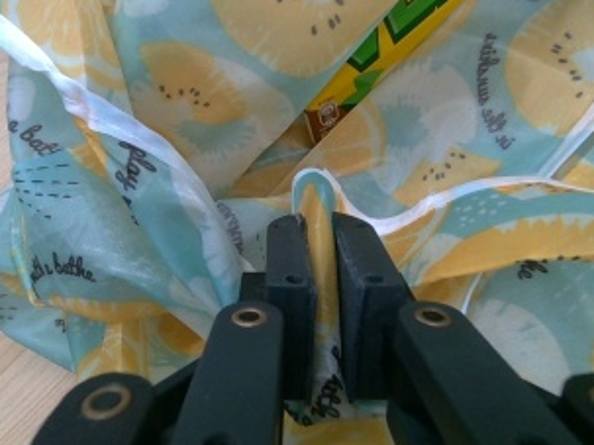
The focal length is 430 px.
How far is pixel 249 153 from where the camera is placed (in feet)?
0.485

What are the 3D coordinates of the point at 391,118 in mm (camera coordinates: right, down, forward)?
(37, -41, 169)

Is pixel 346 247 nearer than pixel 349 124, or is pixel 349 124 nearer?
pixel 346 247

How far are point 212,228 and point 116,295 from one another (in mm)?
27

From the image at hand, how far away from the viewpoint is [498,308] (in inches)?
4.64

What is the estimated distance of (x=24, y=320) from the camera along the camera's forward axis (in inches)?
5.90

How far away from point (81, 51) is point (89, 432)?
79 millimetres

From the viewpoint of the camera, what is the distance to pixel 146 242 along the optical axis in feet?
0.303

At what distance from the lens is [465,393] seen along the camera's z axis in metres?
0.053

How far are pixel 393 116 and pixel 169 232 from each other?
111 mm

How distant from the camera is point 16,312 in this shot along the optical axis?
148 mm

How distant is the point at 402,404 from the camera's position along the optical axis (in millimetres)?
69

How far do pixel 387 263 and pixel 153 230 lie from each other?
4.9 cm

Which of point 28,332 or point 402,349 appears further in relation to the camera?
point 28,332

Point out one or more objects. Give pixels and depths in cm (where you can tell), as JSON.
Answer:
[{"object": "yellow-green packet", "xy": [387, 40], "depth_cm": 15.8}, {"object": "bag", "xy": [151, 138]}]

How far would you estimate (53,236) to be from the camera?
9.3cm

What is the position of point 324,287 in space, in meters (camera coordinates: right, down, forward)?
(0.006, 0.014, 0.092)

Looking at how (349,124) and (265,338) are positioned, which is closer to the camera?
(265,338)
